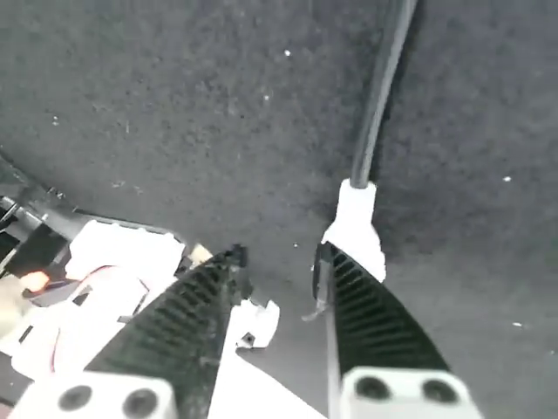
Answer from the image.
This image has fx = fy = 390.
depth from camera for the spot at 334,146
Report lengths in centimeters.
11.4 centimeters
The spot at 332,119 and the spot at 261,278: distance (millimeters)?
114 millimeters
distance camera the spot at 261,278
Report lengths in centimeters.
20.0 centimeters
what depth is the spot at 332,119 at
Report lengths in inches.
4.2 inches
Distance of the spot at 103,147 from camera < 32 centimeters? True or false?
true
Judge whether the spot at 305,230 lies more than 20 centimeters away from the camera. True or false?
false
